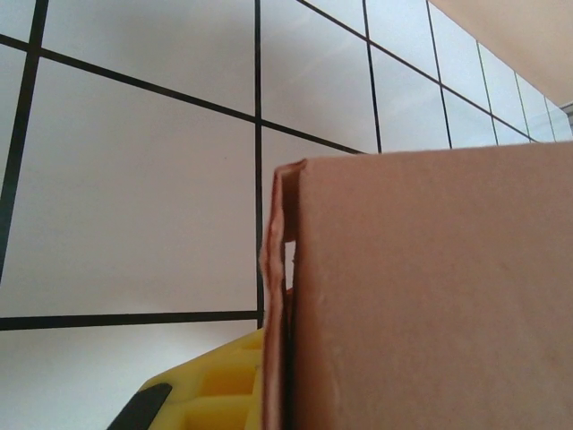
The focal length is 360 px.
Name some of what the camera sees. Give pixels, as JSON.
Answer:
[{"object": "broad panel", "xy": [430, 296]}, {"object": "thin double wall", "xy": [275, 296]}]

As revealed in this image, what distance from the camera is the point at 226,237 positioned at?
16.4 centimetres

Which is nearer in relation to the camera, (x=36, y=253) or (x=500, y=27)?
(x=36, y=253)

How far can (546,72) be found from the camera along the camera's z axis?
1.653ft

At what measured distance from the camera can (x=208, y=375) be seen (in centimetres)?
6.8

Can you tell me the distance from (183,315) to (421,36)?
32.4 centimetres

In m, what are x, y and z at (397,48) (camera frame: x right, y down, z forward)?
(0.094, -0.141, 0.295)

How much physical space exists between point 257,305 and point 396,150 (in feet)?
0.534

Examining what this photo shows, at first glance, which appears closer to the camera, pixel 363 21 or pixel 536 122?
pixel 363 21

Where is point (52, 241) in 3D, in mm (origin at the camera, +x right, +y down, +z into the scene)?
(-82, 9, 124)

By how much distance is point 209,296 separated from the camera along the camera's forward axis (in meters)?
0.153

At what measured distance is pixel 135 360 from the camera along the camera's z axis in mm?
131

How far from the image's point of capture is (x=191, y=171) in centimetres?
16.1

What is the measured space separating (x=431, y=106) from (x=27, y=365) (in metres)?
0.322

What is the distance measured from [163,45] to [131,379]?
5.74 inches

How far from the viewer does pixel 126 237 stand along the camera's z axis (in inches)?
5.45

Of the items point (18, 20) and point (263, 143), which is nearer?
point (18, 20)

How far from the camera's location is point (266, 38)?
208 millimetres
